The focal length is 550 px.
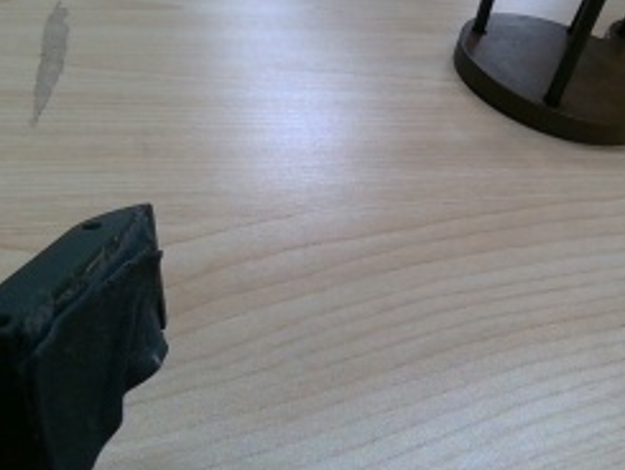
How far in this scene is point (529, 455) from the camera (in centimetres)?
12.9

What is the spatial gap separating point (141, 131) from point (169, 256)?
5.8cm

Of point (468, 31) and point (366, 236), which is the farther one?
point (468, 31)

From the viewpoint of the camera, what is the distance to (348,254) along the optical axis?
16.7 cm

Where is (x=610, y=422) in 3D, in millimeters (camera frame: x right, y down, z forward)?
(77, 49, 138)

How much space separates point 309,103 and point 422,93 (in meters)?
0.055

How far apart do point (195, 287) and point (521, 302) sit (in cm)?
9.5

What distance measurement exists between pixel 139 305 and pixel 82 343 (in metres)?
0.015

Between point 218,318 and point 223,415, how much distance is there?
0.027m

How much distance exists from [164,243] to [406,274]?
7.1 centimetres

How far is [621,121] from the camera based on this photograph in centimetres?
23.2

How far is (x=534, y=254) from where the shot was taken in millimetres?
179

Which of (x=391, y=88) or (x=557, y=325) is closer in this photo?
(x=557, y=325)

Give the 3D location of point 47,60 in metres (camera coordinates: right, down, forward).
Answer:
(-0.100, -0.067, 0.215)

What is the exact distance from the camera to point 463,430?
13.2 cm

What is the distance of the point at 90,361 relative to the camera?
0.235ft

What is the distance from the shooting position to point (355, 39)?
27.0 centimetres

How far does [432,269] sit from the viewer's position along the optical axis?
168 millimetres

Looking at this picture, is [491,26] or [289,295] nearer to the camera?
[289,295]

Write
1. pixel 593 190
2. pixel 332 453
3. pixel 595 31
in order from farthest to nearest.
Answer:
1. pixel 595 31
2. pixel 593 190
3. pixel 332 453

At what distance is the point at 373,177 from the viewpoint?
0.195m

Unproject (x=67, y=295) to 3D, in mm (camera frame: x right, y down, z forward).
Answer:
(-29, 7, 68)

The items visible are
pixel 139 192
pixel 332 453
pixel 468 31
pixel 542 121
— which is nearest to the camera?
pixel 332 453
